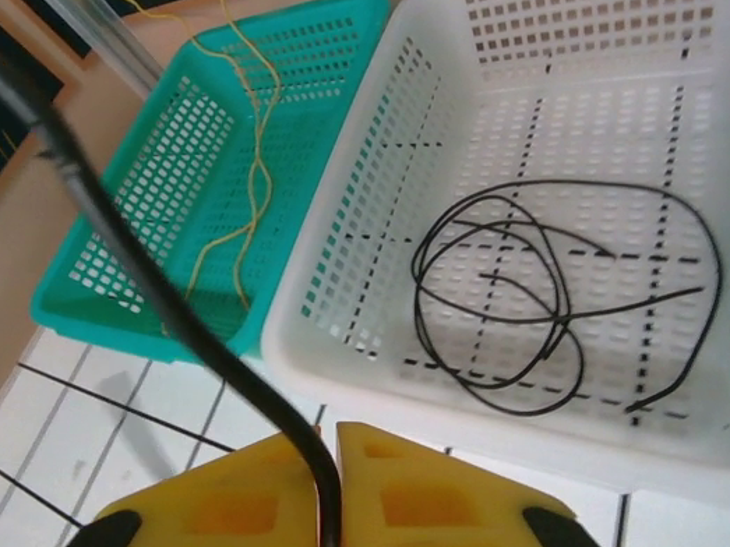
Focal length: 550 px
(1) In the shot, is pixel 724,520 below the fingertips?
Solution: Yes.
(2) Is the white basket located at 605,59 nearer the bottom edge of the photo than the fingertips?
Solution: No.
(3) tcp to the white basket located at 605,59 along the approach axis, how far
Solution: 379 mm more.
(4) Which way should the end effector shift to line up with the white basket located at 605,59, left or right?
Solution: Hmm, right.
